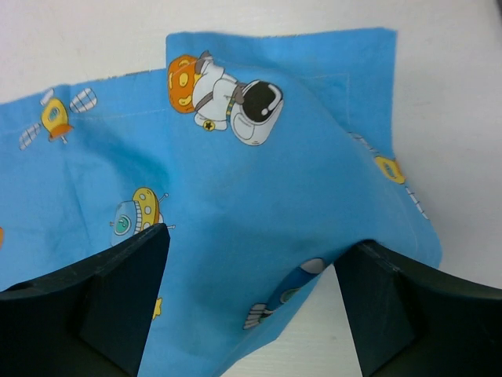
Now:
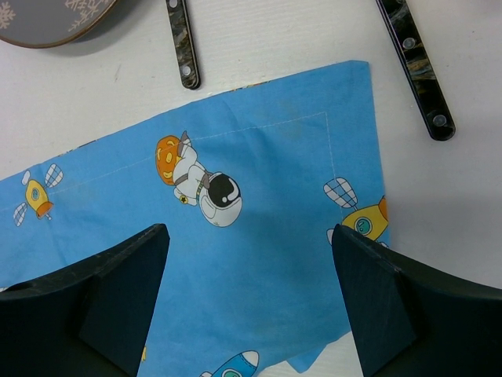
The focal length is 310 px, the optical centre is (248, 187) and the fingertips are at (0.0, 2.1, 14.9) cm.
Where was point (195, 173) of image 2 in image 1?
[223, 89]
